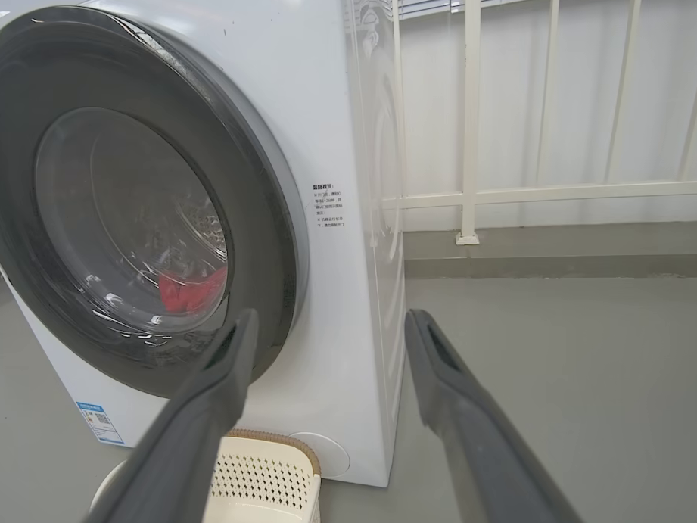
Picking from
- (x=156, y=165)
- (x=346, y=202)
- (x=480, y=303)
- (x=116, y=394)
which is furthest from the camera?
(x=480, y=303)

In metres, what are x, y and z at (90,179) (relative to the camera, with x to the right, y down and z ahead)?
(-0.367, -0.117, 0.502)

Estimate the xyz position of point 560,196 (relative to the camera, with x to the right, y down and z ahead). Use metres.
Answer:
(0.673, -0.207, 1.253)

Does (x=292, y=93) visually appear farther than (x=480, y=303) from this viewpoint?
No

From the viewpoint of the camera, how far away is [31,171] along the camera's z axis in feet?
1.49

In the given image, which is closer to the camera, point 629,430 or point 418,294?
point 629,430

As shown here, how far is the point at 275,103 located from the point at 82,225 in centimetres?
38.6

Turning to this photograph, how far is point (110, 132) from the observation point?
1.494 ft

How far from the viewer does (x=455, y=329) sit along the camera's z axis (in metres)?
1.00

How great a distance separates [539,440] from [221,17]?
0.77m

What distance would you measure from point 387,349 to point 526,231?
40.42 inches

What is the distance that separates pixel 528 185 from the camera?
4.408ft

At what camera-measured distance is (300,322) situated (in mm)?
467

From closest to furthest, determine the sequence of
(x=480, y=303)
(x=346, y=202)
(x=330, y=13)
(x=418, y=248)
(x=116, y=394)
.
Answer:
(x=330, y=13)
(x=346, y=202)
(x=116, y=394)
(x=480, y=303)
(x=418, y=248)

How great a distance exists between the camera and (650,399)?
2.363ft

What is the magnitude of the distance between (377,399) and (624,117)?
3.986 ft

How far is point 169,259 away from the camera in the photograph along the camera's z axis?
56.1cm

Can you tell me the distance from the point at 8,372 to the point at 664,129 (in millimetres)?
2125

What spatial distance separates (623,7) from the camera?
111.2 centimetres

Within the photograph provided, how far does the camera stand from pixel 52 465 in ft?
2.25

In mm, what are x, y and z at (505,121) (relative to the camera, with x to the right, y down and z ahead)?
(513, -460, 1294)

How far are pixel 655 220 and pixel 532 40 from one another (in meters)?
0.73

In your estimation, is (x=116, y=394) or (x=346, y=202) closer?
(x=346, y=202)
